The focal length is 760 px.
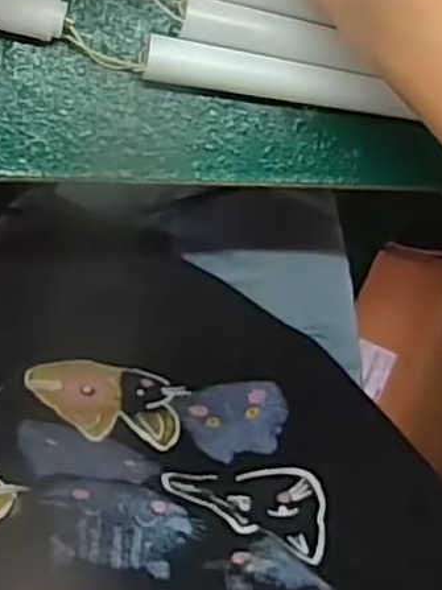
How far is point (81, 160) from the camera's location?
0.914 ft

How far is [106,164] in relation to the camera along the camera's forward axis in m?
0.280

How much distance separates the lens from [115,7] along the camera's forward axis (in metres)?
0.270

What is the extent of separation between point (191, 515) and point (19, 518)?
0.073 meters

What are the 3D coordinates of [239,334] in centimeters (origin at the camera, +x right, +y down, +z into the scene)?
(1.1, 2.1, 48.8)

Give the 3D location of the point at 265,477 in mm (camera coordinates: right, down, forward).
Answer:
(21, 84, 401)

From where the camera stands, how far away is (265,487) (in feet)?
1.300

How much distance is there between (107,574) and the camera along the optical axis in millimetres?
294

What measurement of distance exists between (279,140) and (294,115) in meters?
0.012

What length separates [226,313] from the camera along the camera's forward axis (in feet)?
1.633

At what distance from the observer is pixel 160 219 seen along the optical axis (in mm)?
504

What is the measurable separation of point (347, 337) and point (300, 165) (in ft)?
0.860

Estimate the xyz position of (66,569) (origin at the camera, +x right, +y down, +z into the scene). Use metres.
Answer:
(-0.055, 0.092, 0.289)

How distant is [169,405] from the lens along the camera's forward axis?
44.1cm

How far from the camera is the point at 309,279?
0.519m

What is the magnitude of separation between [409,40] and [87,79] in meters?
0.118
